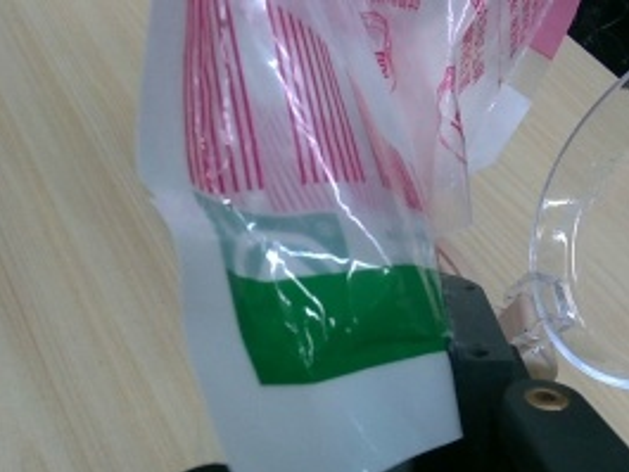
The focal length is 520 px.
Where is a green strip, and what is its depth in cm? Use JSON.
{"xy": [328, 326], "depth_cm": 6.7}
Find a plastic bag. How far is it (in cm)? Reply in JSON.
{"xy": [283, 164], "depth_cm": 6.7}
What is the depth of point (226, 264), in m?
0.063
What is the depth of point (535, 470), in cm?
6.2
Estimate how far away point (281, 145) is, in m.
0.067
